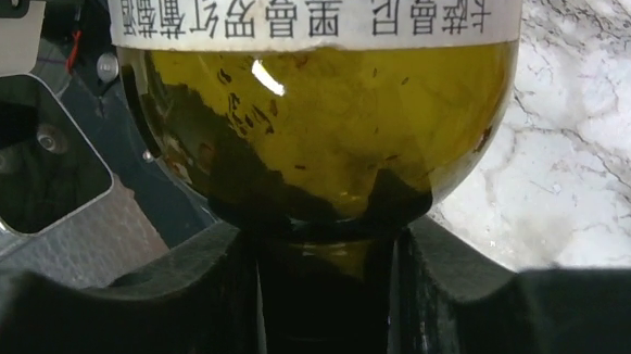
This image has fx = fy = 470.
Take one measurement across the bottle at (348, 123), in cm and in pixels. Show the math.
Real size: about 5.9 cm
Edge pixels: (147, 123), (497, 123)
Apparent size = 497 - 147 = 350 px
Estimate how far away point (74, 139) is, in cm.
13.7
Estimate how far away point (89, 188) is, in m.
0.133
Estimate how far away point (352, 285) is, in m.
0.098
